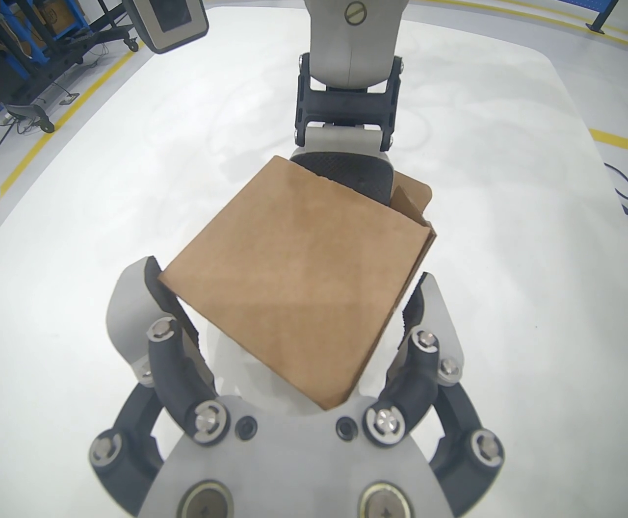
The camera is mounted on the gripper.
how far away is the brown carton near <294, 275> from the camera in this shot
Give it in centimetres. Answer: Around 9.4cm
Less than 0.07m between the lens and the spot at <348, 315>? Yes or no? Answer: No
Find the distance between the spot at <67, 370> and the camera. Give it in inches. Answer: Around 5.9in
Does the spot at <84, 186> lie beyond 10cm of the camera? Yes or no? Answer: Yes
